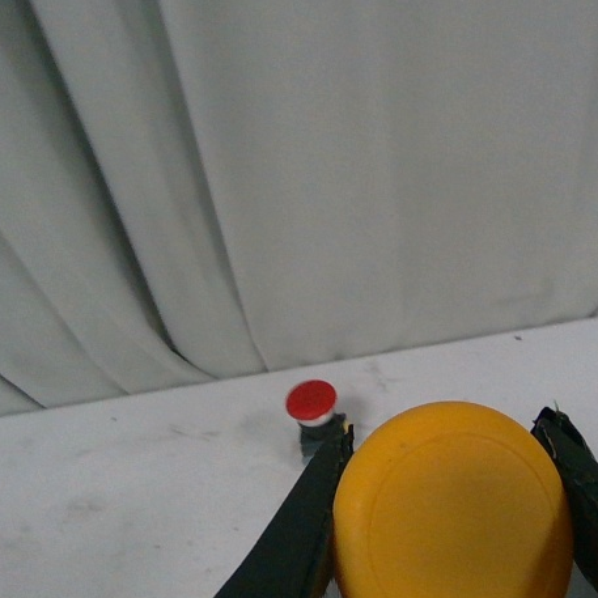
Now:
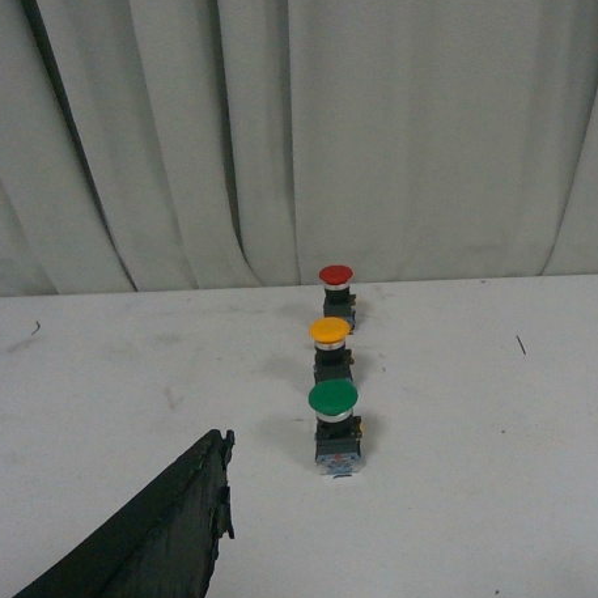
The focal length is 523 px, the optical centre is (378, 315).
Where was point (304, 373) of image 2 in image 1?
hidden
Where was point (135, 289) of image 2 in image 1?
[39, 407]
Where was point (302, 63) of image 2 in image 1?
[202, 78]
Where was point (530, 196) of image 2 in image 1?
[586, 226]
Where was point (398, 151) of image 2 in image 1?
[382, 192]
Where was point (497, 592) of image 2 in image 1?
out of view
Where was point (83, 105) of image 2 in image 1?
out of view
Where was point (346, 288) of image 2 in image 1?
[329, 418]
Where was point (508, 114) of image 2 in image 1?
[554, 116]
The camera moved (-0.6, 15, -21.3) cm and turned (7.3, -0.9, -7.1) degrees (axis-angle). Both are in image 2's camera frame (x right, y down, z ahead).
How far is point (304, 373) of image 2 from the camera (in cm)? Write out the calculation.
Match in image 1: hidden, so can't triangulate
Estimated depth ≈ 55.2 cm
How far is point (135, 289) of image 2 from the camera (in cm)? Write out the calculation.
Match in image 1: (39, 407)
Lens distortion: small
Without the rotation = (39, 407) rotated by (-7.3, 0.9, 7.1) degrees = (29, 433)
Shift in y = 433 − 289 = 144 px
Pixels from centre = 433 − 315 = 118 px
Depth = (focal length × move down − pixels from centre × move ahead) ÷ shift = (523 × 15 − 118 × (-21.3)) ÷ 144 = (7845 − (-2513.4)) ÷ 144 = 10358.4 ÷ 144 = 71.9 cm
